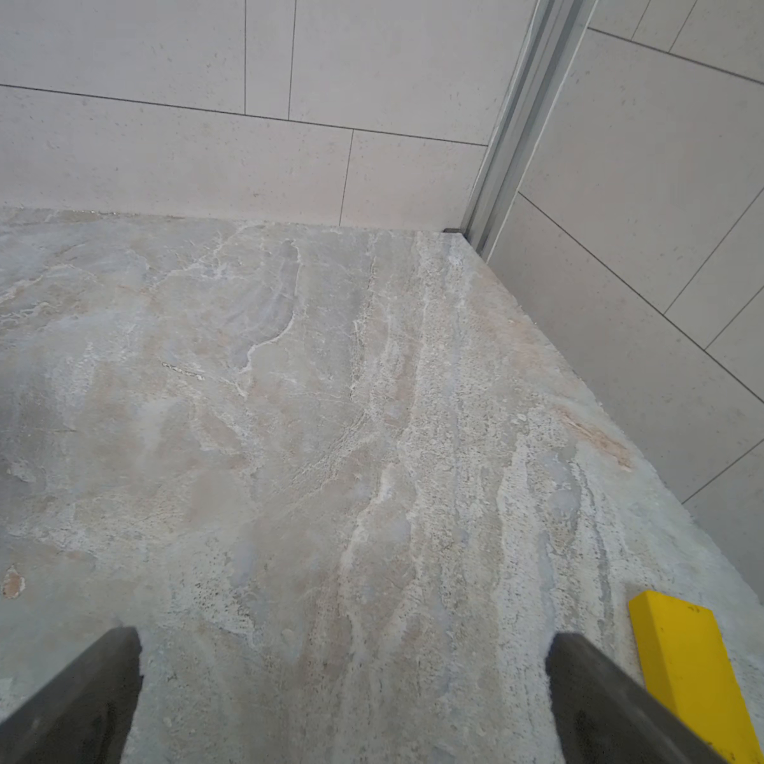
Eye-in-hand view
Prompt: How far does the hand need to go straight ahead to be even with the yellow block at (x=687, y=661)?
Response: roughly 2.1 inches

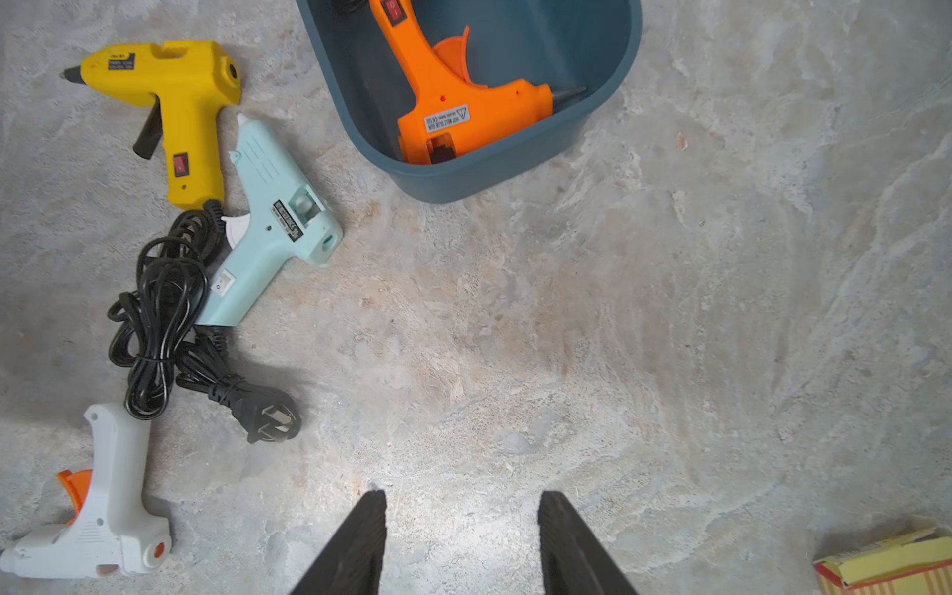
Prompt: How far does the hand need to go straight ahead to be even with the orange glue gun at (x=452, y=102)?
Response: roughly 7.4 inches

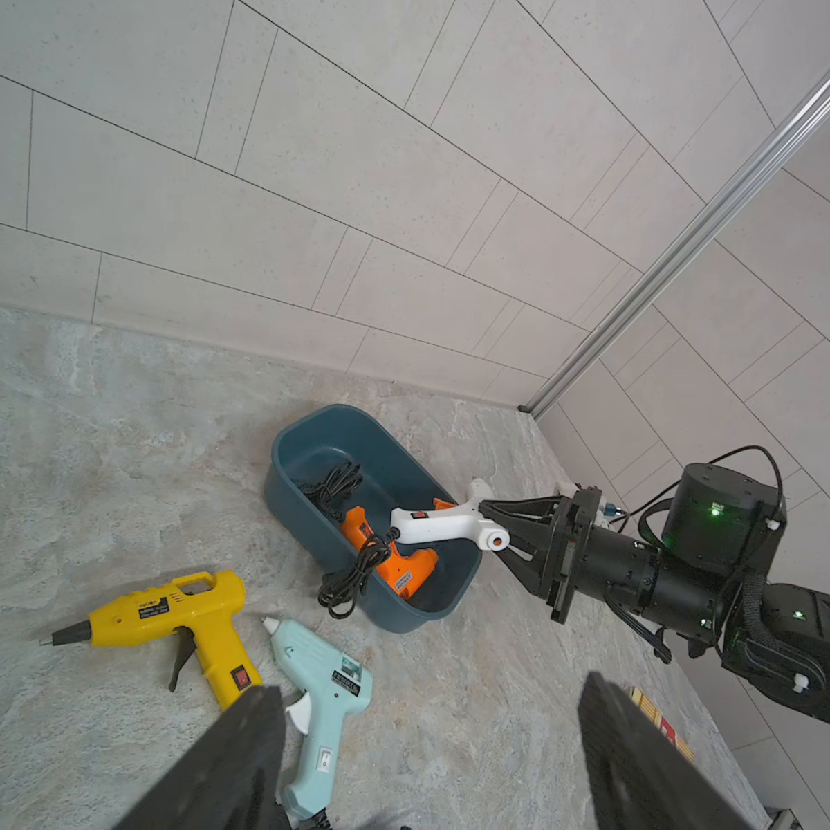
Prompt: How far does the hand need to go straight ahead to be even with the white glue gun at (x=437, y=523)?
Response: roughly 11.6 inches

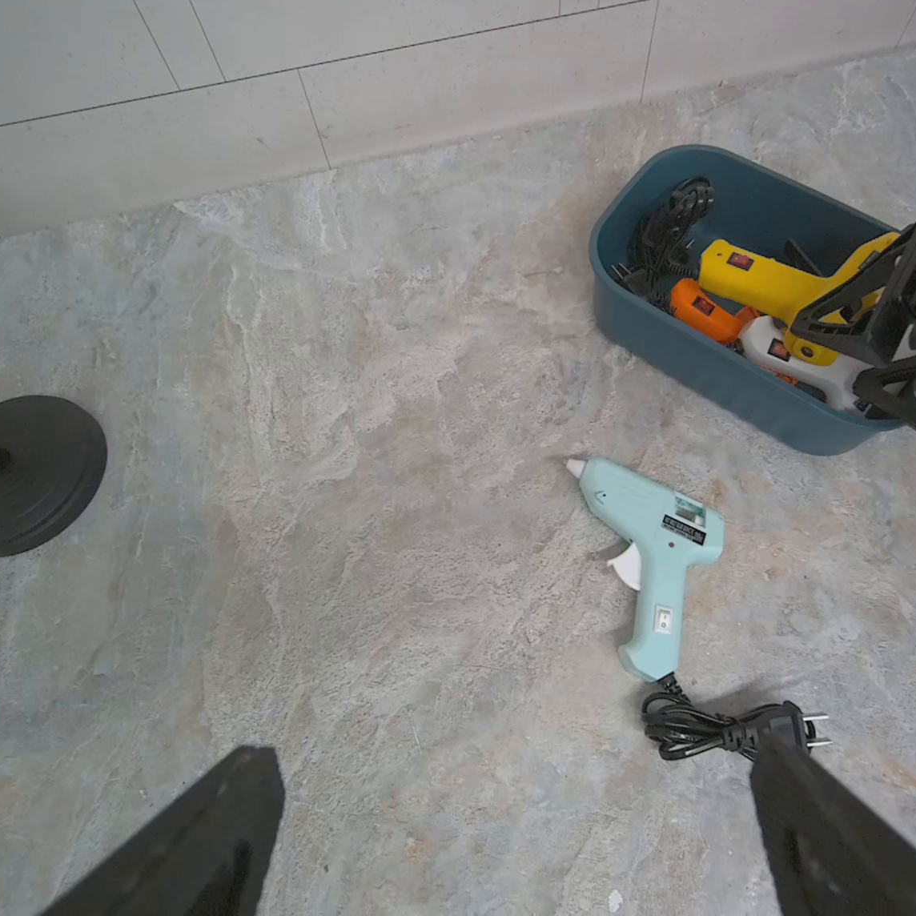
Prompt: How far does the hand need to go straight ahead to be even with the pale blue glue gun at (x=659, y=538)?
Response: roughly 8.5 inches

